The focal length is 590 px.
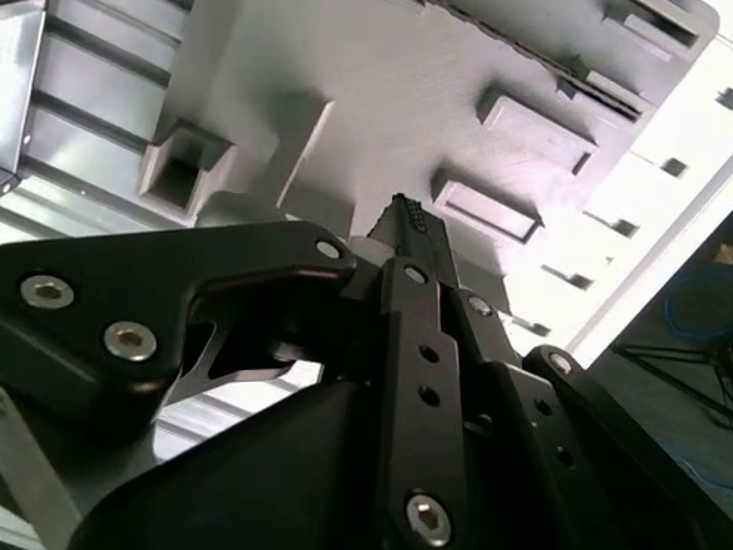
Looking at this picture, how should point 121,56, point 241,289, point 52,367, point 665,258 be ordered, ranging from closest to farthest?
1. point 52,367
2. point 241,289
3. point 121,56
4. point 665,258

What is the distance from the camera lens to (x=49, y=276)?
7.9cm

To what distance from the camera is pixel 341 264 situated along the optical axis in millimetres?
119

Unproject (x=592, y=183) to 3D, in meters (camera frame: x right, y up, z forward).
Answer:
(0.115, 0.047, 0.296)

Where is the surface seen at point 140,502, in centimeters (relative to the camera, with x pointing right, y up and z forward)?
(-2.3, -2.4, 6.0)

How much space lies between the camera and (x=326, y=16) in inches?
10.40

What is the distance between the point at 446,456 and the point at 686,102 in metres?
0.270

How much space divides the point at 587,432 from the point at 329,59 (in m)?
0.218

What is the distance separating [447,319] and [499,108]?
0.560 ft

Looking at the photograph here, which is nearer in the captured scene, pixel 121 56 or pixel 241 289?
pixel 241 289

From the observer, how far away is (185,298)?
8.7 cm

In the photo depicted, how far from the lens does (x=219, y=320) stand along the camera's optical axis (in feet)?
0.328

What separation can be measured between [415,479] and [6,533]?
554 millimetres

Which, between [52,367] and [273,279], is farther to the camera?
[273,279]

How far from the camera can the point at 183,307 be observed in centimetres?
8.5

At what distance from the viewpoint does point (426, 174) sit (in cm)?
29.9

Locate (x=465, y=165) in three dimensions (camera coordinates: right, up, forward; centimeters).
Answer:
(5.0, 5.5, 29.5)

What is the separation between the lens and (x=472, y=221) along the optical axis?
29.8 centimetres

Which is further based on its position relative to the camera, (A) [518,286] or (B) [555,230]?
(A) [518,286]

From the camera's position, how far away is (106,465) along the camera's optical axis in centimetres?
7.2

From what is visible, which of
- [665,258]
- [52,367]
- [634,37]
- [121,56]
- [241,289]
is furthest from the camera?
[665,258]

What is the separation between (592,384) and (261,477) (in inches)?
3.10
